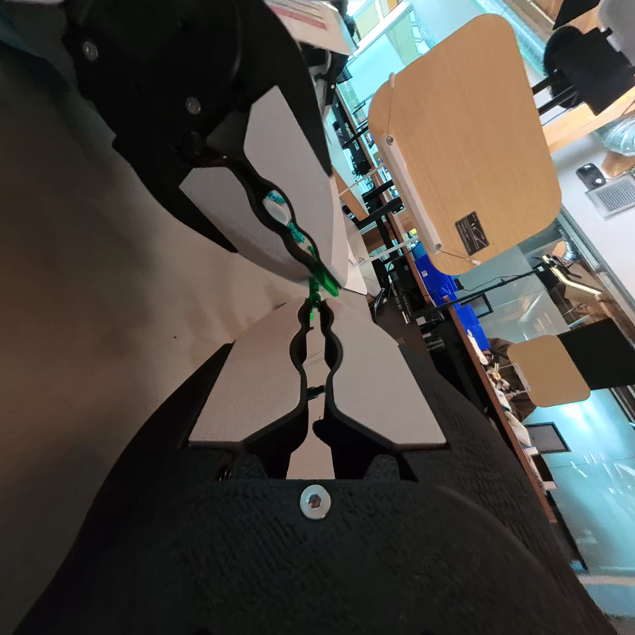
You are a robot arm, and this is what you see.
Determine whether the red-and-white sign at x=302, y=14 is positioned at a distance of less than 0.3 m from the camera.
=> No.
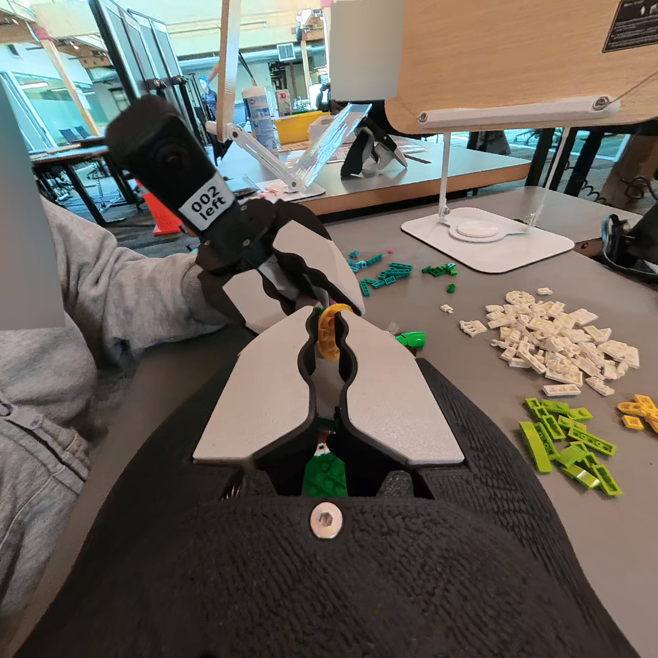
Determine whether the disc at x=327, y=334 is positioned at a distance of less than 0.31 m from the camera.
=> Yes.
